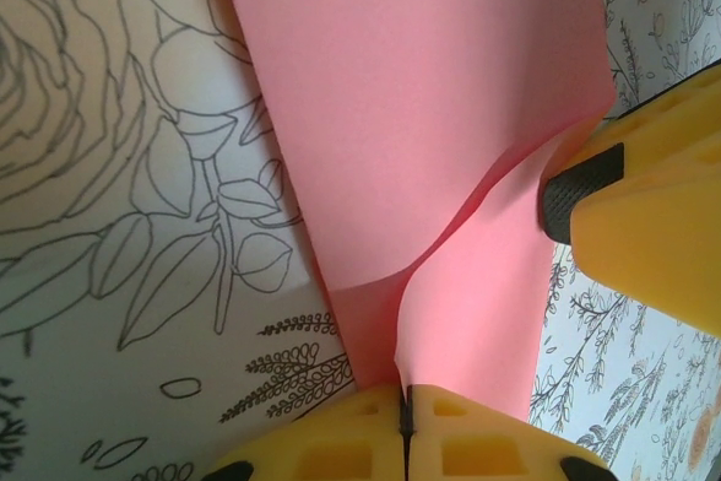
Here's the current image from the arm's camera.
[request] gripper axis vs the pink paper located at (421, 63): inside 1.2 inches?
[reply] nope
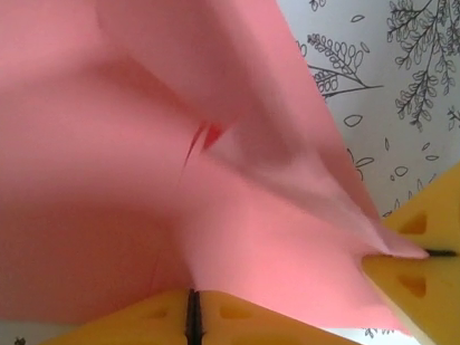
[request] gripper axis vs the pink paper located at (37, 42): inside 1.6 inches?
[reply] nope
